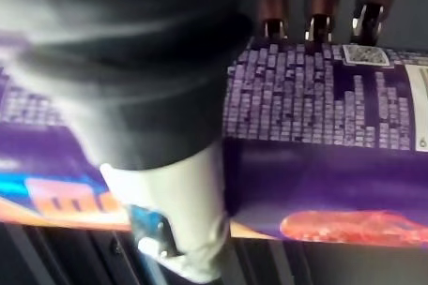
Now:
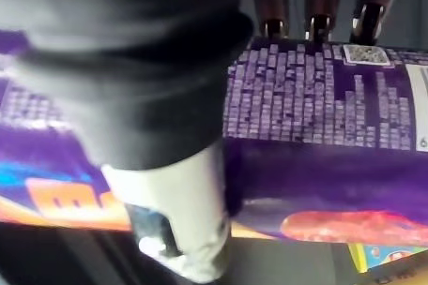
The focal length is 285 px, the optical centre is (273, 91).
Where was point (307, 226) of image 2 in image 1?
moved
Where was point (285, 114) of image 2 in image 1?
moved
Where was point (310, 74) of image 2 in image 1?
moved
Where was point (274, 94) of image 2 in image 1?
moved
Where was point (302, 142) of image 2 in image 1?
moved
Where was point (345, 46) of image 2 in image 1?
on the gripper
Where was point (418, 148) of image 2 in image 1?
moved
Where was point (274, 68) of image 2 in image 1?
moved
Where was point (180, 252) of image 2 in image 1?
on the gripper
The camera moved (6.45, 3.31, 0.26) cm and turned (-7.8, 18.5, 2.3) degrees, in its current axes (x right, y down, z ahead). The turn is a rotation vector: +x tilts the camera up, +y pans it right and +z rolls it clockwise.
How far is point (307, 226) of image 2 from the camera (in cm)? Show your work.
Match in image 1: it moved, so can't triangulate
Depth by eye ≈ 9.2 cm
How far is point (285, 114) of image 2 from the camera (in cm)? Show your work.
Match in image 1: it moved, so can't triangulate
Depth by eye ≈ 9.3 cm
